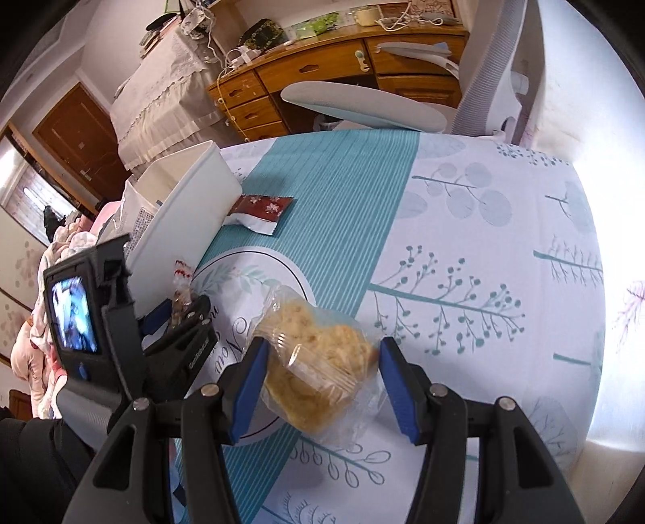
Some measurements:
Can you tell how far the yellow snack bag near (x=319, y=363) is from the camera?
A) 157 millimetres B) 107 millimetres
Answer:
B) 107 millimetres
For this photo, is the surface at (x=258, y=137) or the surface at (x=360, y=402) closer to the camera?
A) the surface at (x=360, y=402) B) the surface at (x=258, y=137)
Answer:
A) the surface at (x=360, y=402)
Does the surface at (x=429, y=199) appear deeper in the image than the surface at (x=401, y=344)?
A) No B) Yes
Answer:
B) Yes
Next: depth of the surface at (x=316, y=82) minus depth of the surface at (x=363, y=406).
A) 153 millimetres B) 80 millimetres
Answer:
A) 153 millimetres
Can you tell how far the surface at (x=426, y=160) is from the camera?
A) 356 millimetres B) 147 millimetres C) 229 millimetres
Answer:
C) 229 millimetres
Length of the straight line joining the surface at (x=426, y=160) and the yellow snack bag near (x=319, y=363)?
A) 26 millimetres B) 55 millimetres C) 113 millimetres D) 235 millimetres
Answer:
D) 235 millimetres
